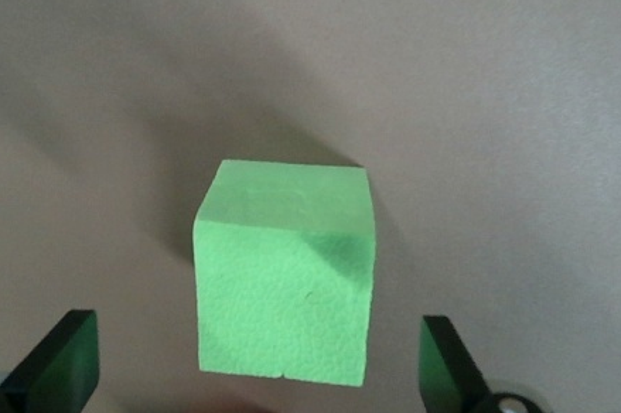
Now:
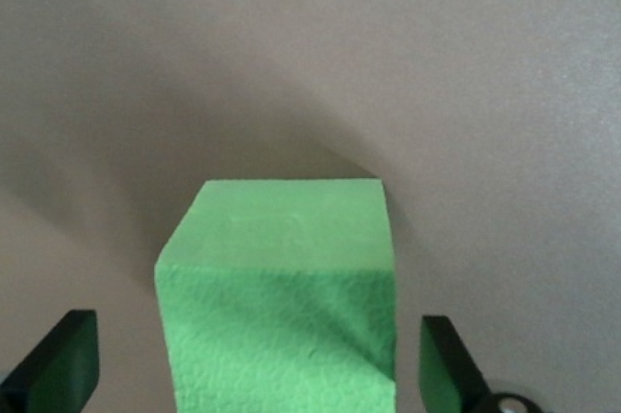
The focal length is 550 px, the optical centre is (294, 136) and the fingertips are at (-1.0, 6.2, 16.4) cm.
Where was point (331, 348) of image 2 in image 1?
[323, 291]
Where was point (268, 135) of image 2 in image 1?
[272, 124]
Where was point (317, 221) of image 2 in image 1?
[316, 197]
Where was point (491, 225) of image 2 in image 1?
[449, 211]
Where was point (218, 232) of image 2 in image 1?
[239, 200]
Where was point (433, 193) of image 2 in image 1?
[405, 182]
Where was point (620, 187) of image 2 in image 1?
[550, 187]
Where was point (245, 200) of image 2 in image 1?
[258, 177]
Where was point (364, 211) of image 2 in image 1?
[352, 192]
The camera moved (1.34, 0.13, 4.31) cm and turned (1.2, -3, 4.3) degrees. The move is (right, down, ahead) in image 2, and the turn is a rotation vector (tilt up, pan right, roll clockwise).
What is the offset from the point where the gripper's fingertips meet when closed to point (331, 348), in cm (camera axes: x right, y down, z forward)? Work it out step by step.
In image 1: (323, 291)
Lens distortion: small
Without the rotation = (323, 291) rotated by (-1.2, 3, -4.3) degrees = (364, 301)
Disparity in y = 301 − 348 = -47 px
Pixels from centre = 301 − 136 = 165 px
Depth = (focal length × move down − pixels from centre × move ahead) / disparity = (550 × 0.13 − 165 × 4.31) / (-47) = (71.5 − 711.15) / (-47) = -639.65 / (-47) = 13.6 cm
Right of the camera = (x − centre x) × depth / focal length = (331 − 294) × 13.6 / 550 = 0.9 cm
Down from the camera = (y − centre y) × depth / focal length = (348 − 136) × 13.6 / 550 = 5.2 cm
From the fingertips = (right, down, depth) − fingertips = (0.9, 5.2, 13.6) − (-1.0, 6.2, 16.4) = (1.9, -1.0, -2.8) cm
If I closed now, would that point be between the fingertips? maybe
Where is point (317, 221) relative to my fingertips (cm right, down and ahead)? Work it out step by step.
In image 1: (316, 197)
Lens distortion: small
Without the rotation = (316, 197) rotated by (-1.2, 3, -4.3) degrees = (350, 206)
Disparity in x = 350 − 317 = 33 px
Pixels from centre = 350 − 294 = 56 px
Depth = (focal length × move right − pixels from centre × move ahead) / disparity = (550 × 1.34 − 56 × 4.31) / 33 = (737 − 241.36) / 33 = 495.64 / 33 = 15.0 cm
Right of the camera = (x − centre x) × depth / focal length = (317 − 294) × 15.0 / 550 = 0.6 cm
Down from the camera = (y − centre y) × depth / focal length = (221 − 136) × 15.0 / 550 = 2.3 cm
From the fingertips = (right, down, depth) − fingertips = (0.6, 2.3, 15.0) − (-1.0, 6.2, 16.4) = (1.6, -3.9, -1.4) cm
If I closed now, would that point be between the fingertips? no
